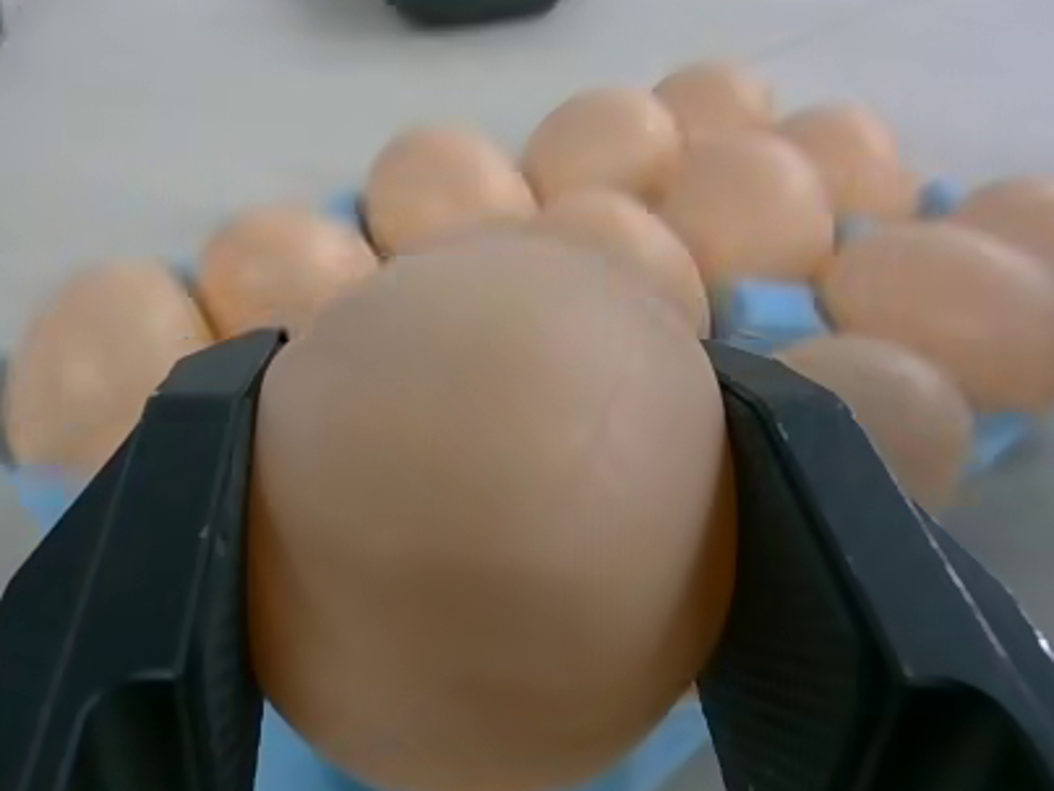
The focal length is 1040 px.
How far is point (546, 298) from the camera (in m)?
0.08
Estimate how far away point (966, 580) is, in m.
0.06
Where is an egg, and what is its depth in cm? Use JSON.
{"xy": [491, 526], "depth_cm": 6.9}
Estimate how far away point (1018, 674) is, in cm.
6.0
